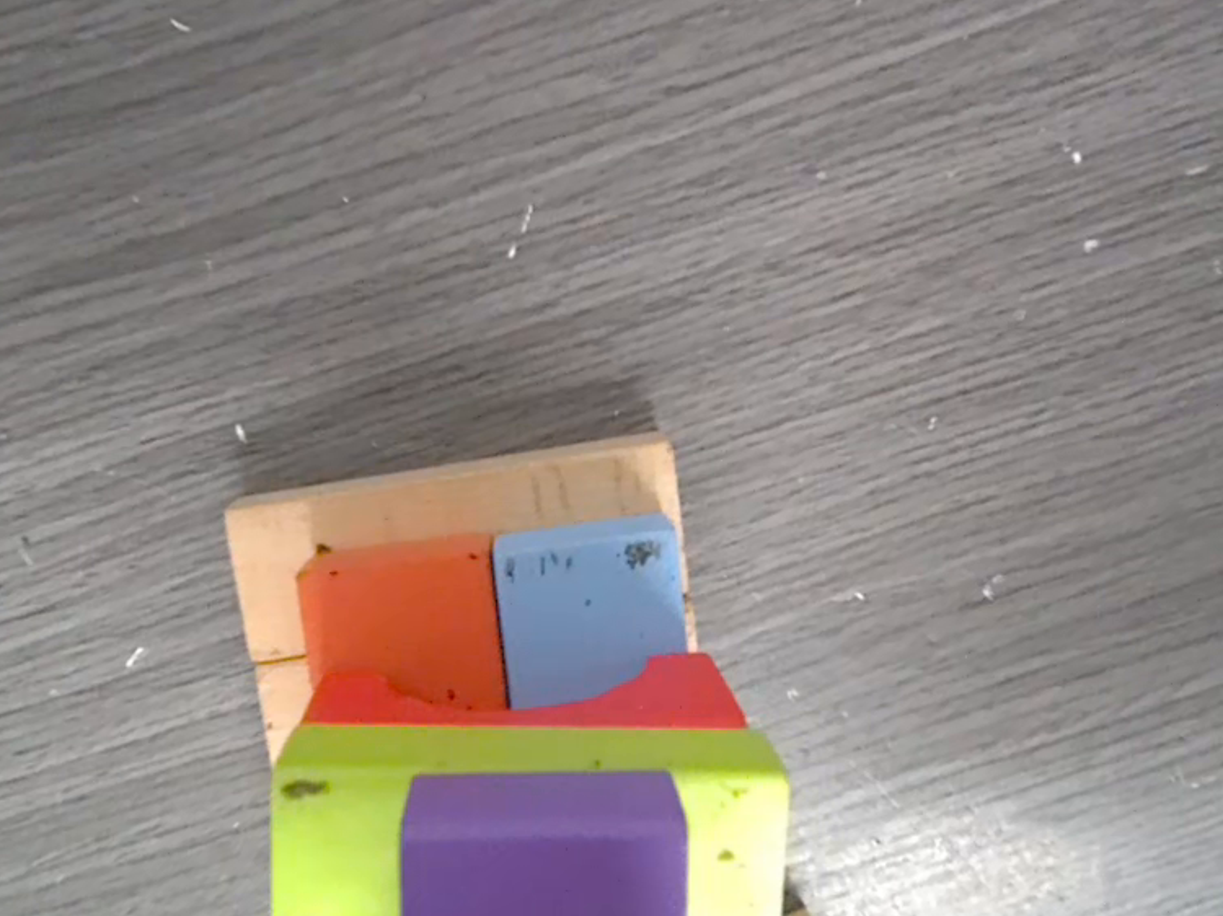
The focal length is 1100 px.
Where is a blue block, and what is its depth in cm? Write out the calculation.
Position in the image: (591, 584)
Edge pixels: (499, 624), (683, 597)
Apparent size = sqrt((683 - 499)^2 + (624 - 597)^2) = 186 px
Physical size ≈ 2.9 cm
Depth = focal length * physical size / apparent size = 1100 * 2.9 / 186 = 17.2 cm
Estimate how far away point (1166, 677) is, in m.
0.207
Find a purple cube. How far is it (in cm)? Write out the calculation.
Position in the image: (537, 856)
Edge pixels: (402, 869), (686, 864)
Apparent size = sqrt((686 - 402)^2 + (869 - 864)^2) = 284 px
Physical size ≈ 2.9 cm
Depth = focal length * physical size / apparent size = 1100 * 2.9 / 284 = 11.2 cm
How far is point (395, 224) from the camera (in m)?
0.187
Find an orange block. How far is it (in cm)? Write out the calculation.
Position in the image: (395, 603)
Edge pixels: (306, 637), (497, 620)
Apparent size = sqrt((497 - 306)^2 + (637 - 620)^2) = 192 px
Physical size ≈ 2.9 cm
Depth = focal length * physical size / apparent size = 1100 * 2.9 / 192 = 16.6 cm
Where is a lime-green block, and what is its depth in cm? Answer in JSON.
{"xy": [341, 781], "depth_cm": 12.5}
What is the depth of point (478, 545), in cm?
17.2
